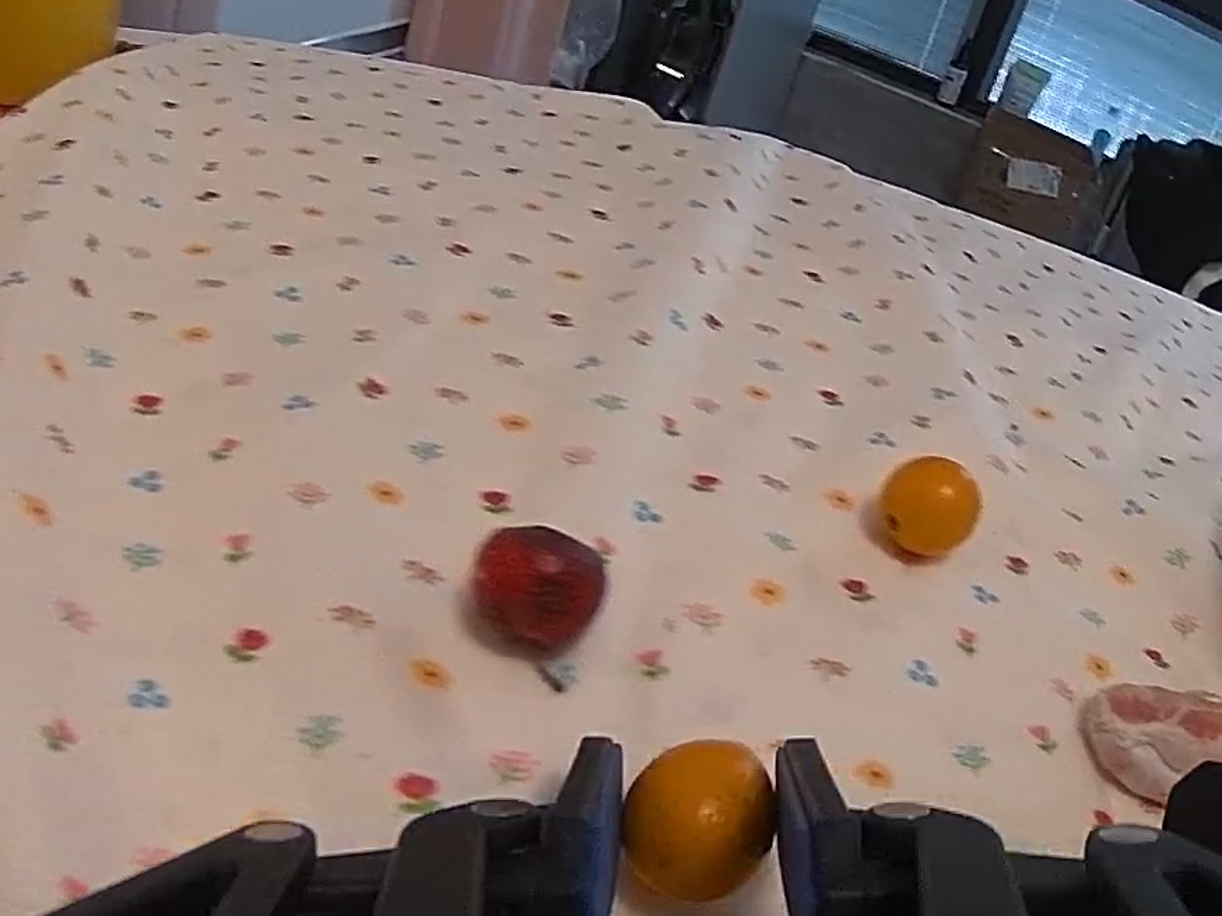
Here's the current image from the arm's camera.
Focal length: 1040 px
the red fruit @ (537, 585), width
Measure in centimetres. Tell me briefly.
I'd put it at 2.5 cm.
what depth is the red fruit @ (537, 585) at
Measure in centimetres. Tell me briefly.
About 18.7 cm from the camera.
